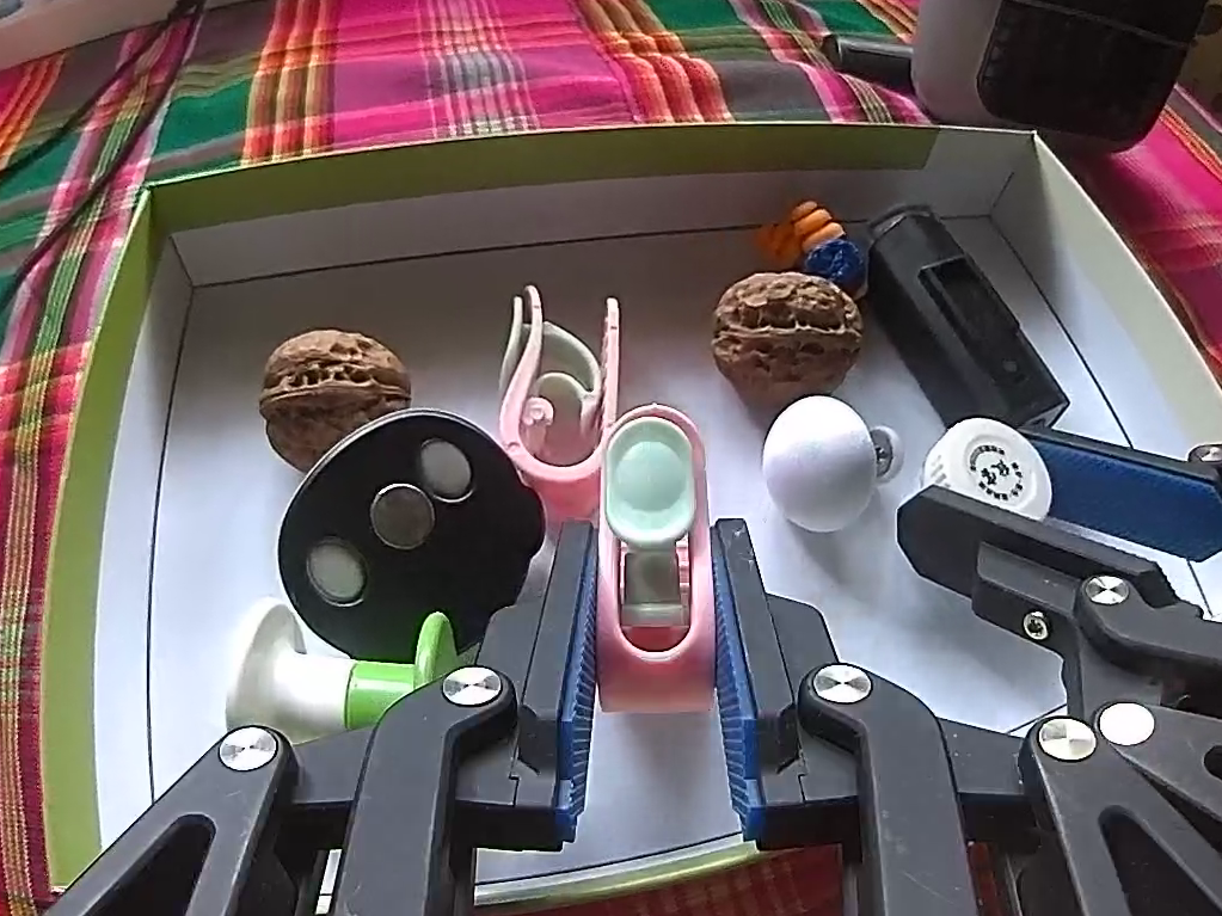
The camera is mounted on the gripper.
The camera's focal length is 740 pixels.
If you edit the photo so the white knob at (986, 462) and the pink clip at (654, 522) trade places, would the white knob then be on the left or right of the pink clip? left
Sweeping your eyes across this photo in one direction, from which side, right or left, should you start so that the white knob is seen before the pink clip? right
